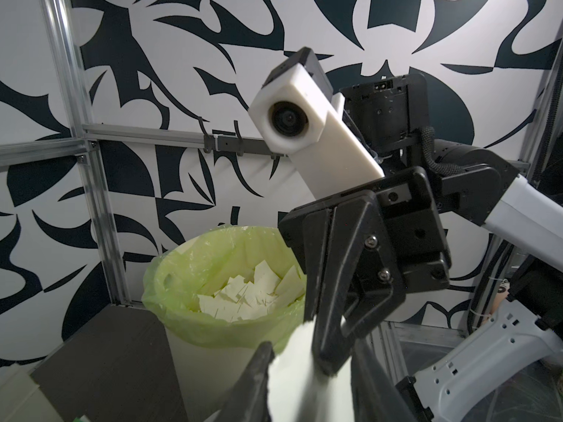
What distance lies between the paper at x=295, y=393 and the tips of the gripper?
around 1.2 cm
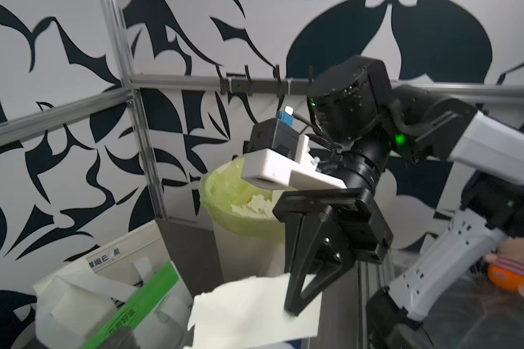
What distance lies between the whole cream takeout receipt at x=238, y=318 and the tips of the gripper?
around 11.9 cm
